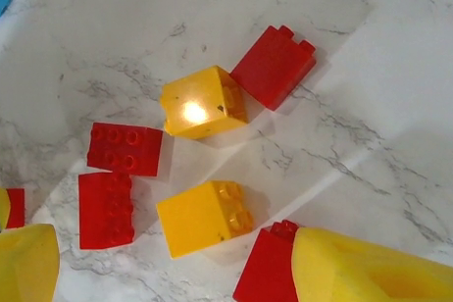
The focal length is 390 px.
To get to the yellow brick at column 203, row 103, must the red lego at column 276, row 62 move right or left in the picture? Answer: left
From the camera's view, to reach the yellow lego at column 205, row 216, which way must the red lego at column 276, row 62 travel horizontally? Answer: left
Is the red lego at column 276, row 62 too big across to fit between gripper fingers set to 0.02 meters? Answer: Yes
